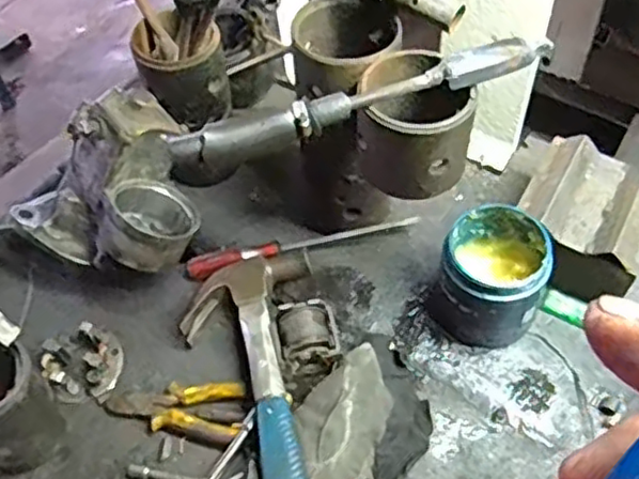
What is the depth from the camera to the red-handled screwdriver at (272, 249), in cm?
70.6
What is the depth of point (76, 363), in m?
0.63
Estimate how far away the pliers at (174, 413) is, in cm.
61.7
